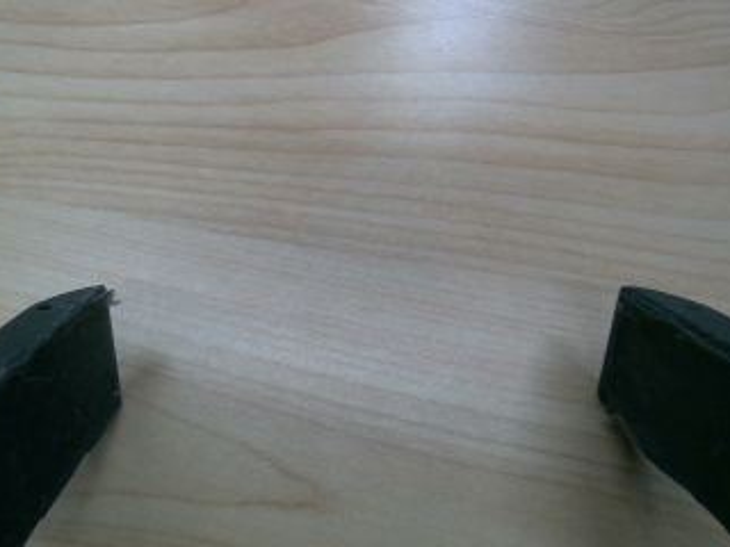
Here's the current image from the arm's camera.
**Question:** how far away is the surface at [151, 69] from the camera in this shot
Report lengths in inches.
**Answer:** Estimated at 5.2 inches.

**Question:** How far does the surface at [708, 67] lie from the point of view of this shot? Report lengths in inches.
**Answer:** About 5.8 inches from the camera.

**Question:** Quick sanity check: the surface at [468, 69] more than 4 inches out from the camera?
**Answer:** Yes

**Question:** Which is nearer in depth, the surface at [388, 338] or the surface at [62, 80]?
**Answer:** The surface at [388, 338], I think.

